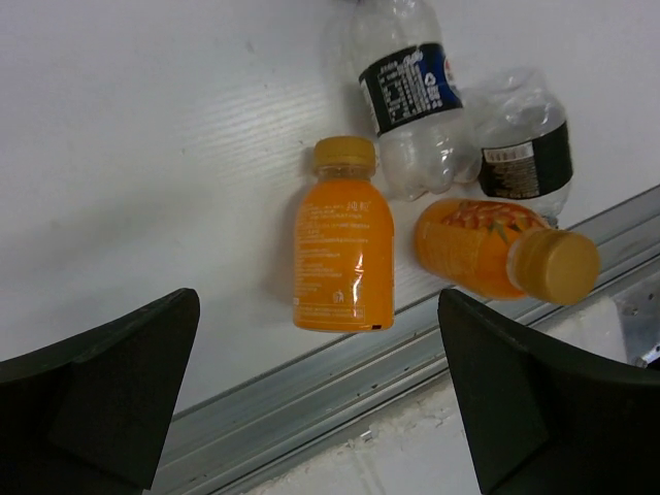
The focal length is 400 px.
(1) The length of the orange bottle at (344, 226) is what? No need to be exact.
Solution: 12 centimeters end to end.
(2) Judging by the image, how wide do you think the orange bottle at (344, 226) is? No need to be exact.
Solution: 6 centimeters wide.
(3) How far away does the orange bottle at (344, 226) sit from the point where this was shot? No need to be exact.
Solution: Looks like 23 centimeters.
